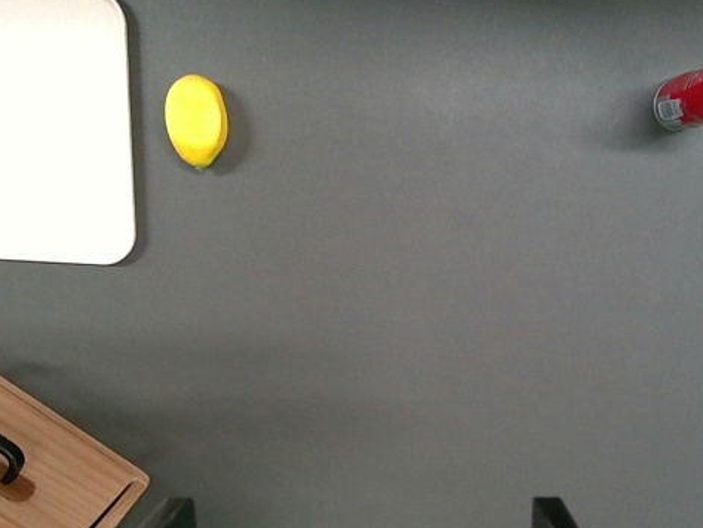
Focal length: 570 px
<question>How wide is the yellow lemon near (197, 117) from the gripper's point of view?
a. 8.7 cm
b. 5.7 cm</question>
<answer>b</answer>
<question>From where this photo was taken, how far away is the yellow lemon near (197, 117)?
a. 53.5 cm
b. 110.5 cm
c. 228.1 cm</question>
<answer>a</answer>
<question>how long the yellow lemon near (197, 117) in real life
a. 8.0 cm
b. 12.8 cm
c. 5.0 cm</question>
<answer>a</answer>
